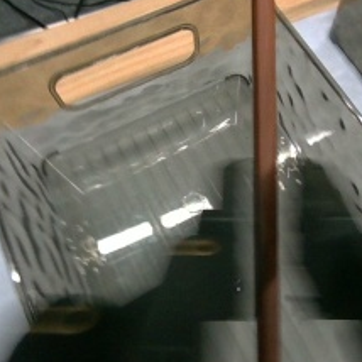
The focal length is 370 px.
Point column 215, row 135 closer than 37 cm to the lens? yes
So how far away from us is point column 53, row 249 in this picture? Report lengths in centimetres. 19.4 cm
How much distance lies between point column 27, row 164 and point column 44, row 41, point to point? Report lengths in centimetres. 13.5 cm
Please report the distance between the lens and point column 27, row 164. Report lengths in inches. 9.0 in
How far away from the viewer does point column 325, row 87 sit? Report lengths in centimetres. 16.7 cm
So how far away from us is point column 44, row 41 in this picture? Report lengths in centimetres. 31.3 cm
